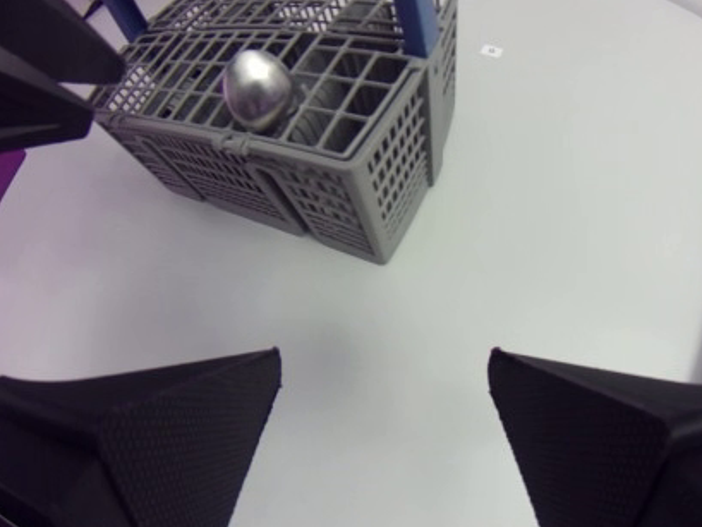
The z-distance from the camera to the spoon at (254, 86) is 14.3 cm.
The estimated distance from point (91, 285) to the spoon at (254, 86) is 27.6 cm.
From the lens, point (91, 285) is about 30.6 cm away.
The camera is separated from point (79, 103) by 8.9 cm.
In this photo, of point (409, 158) and point (196, 296), the one closer to the camera is point (409, 158).
The camera is separated from point (695, 177) by 21.7 cm.
The depth at point (337, 402) is 22.8 cm.
